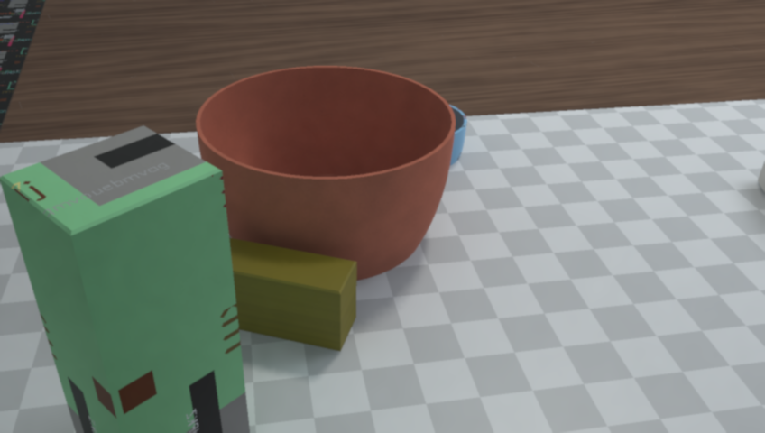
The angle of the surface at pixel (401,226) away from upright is 10 deg.
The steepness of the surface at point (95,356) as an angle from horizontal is 90 deg.
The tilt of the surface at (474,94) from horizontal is 0 deg.
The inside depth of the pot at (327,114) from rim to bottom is 2.5 in.
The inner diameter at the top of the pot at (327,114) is 4.9 in.
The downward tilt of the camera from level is 33 deg.
